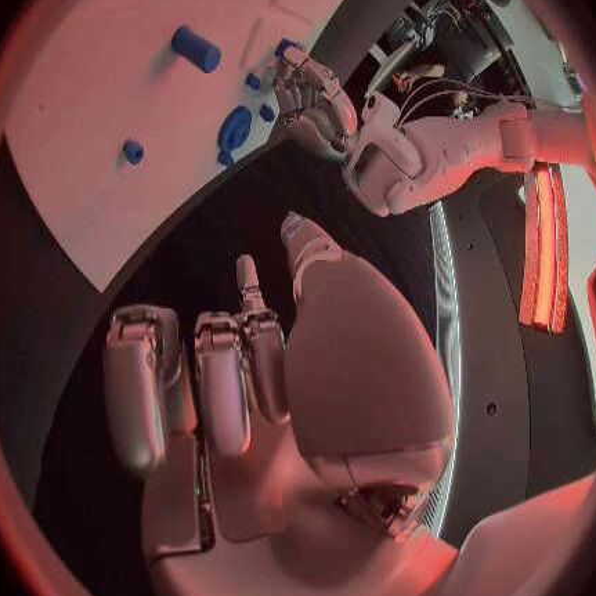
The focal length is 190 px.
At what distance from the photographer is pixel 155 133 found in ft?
0.37

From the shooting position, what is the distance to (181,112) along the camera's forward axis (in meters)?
0.12

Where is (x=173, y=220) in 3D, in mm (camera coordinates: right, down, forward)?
(-211, -104, 265)

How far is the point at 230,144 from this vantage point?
0.23m

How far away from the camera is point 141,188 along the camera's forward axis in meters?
0.14

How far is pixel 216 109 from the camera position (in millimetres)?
166

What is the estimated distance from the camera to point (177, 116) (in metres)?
0.12

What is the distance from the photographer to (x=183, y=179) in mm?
205

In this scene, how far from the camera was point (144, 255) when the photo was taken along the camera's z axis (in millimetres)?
232

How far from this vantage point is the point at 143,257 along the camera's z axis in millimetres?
231
